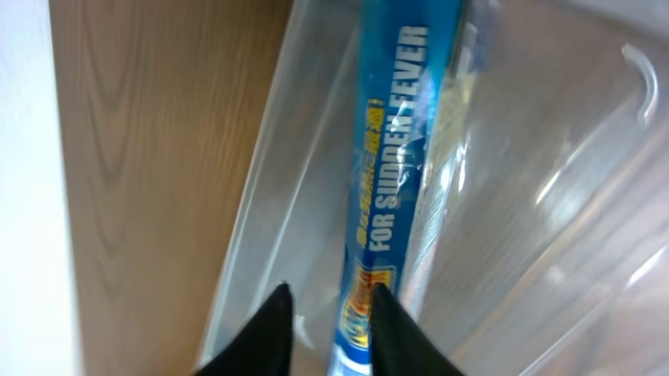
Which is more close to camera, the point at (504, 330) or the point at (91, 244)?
The point at (504, 330)

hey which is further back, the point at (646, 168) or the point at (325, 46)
The point at (325, 46)

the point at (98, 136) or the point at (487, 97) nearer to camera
The point at (487, 97)

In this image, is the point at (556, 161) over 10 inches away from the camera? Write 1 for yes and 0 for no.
0

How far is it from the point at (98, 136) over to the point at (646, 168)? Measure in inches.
17.8 inches

